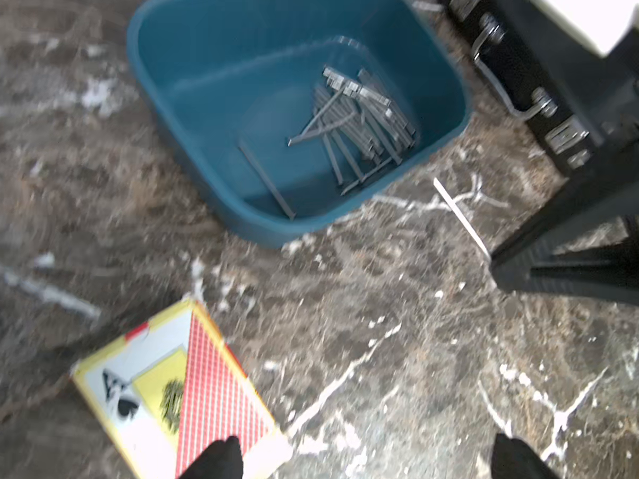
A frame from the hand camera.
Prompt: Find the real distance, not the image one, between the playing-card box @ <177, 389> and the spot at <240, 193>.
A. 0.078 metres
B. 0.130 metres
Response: B

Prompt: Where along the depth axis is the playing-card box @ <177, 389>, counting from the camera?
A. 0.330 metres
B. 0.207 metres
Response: B

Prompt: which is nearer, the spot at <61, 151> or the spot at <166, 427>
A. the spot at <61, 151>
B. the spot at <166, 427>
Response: B

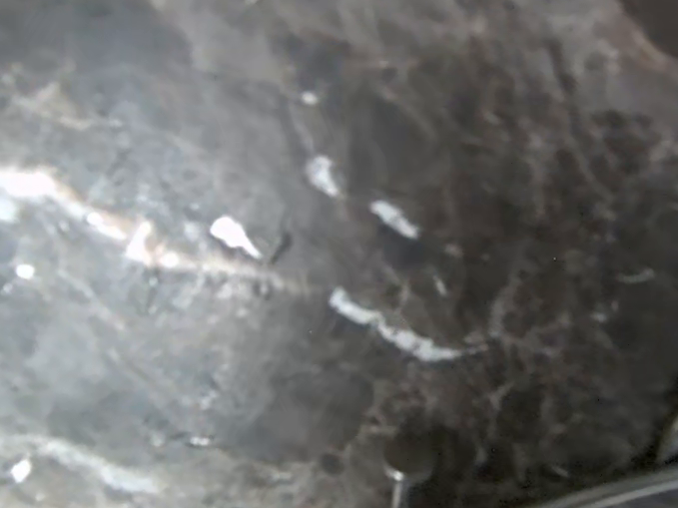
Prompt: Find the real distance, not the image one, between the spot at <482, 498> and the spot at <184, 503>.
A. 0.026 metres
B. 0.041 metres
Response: B

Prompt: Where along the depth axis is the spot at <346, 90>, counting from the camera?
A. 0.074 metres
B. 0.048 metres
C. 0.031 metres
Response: A

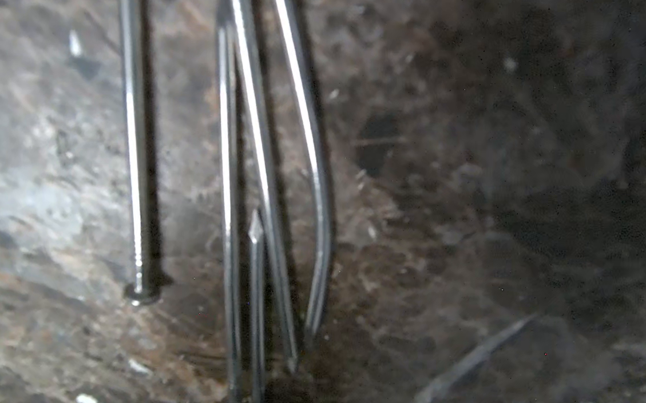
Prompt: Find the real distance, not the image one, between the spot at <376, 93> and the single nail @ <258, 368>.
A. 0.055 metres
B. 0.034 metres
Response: A

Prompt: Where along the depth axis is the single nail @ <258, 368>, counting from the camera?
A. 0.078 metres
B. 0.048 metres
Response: A

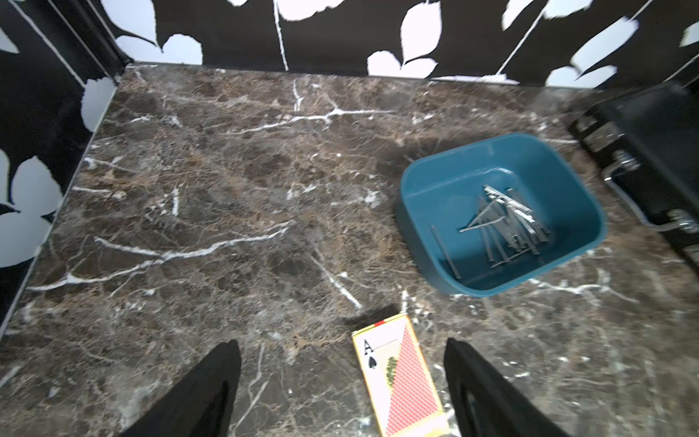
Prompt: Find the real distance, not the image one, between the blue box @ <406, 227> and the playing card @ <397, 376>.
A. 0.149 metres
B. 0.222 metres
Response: A

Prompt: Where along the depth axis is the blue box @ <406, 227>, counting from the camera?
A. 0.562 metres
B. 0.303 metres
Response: B

